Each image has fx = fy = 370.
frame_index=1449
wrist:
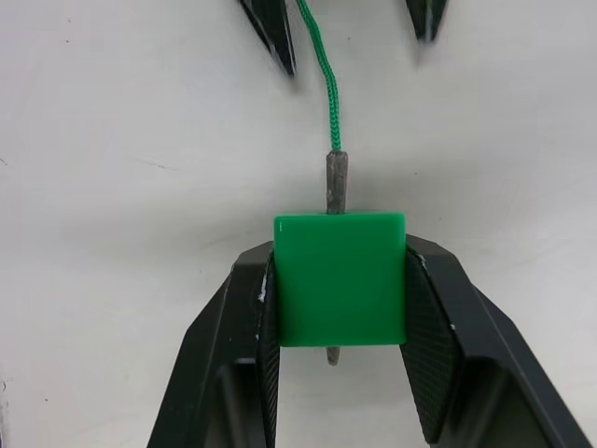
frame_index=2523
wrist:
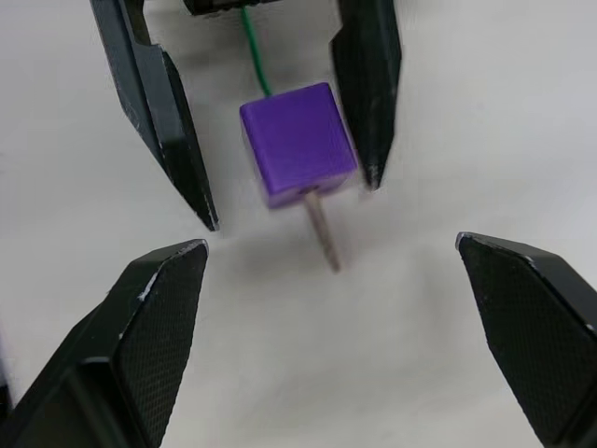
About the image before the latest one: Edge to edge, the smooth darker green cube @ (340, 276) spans 3 cm.
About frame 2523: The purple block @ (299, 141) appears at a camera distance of 11 cm.
